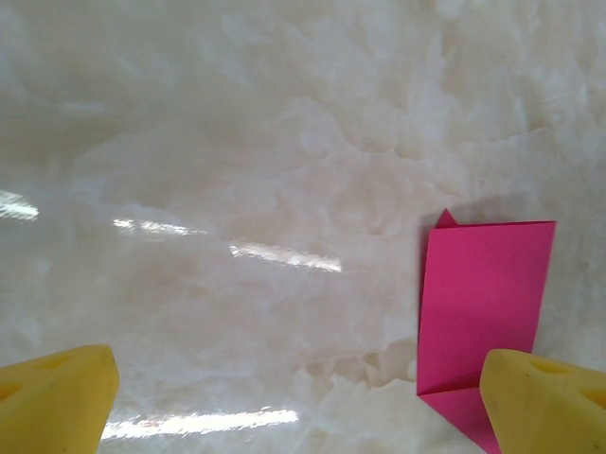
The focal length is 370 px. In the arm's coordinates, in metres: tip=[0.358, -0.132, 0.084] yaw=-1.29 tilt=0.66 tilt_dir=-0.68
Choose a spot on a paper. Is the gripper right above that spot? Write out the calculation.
Paper: pixel (485, 298)
Going straight down, the gripper lands at: (206, 298)
Gap right in the image ≈ 0.166 m
Gap up in the image ≈ -0.020 m
Image right, in the arm's axes = (cos(yaw), sin(yaw)) = (cos(-1.29), sin(-1.29)) = (0.277, -0.961)
Image up, in the arm's axes = (-sin(yaw), cos(yaw)) = (0.961, 0.277)
Move = gap right · image right + gap up · image up = 0.166 · (0.277, -0.961) + (-0.020) · (0.961, 0.277) = (0.027, -0.165) m
Target = tip + move = (0.358, -0.132) + (0.027, -0.165) = (0.385, -0.297) m
Distance to move = √(0.027² + (-0.165)²) = 0.167 m
Lined up (within 0.02 m)? 0.167 ≥ 0.02, so no
